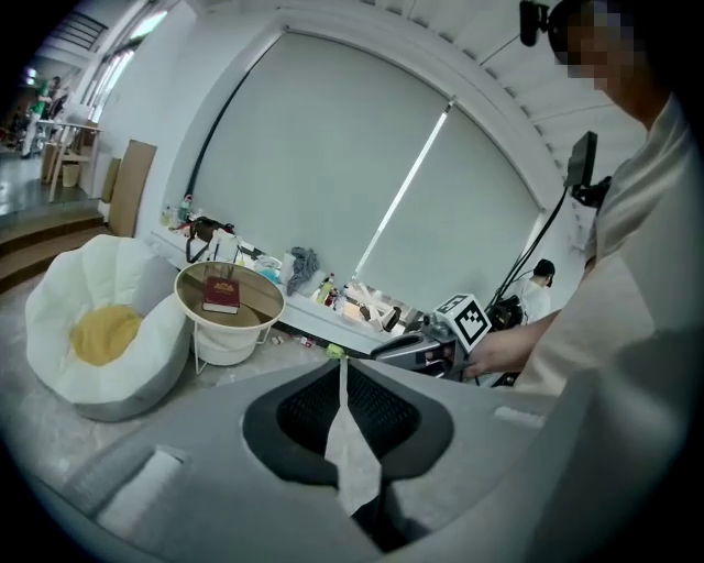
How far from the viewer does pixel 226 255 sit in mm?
1109

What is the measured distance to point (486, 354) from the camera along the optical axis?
0.702 feet

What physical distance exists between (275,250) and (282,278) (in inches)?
10.98

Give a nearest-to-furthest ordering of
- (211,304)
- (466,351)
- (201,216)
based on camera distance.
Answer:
(466,351) < (211,304) < (201,216)

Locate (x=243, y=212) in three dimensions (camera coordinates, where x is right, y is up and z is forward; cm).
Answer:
(-94.6, 59.5, 124.3)

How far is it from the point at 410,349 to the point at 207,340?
0.97m

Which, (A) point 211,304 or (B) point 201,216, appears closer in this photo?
(A) point 211,304

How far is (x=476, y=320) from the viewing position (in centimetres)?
21.6

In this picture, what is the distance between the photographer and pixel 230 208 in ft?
3.98

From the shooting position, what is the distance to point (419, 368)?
22.1 cm

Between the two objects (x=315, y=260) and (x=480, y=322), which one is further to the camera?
(x=315, y=260)

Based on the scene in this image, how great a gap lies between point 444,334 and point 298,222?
4.476 feet

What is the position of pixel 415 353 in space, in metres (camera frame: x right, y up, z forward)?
(0.091, -0.105, 0.219)

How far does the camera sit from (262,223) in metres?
1.29

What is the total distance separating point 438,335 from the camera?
22.8cm

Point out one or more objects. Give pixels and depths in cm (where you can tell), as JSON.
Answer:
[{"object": "dark red book", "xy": [223, 295], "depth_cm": 68.5}, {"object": "white petal-shaped sofa", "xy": [65, 297]}, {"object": "round tan table", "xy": [187, 302]}]

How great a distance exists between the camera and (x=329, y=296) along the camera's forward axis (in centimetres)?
139.8

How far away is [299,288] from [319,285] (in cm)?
16.7
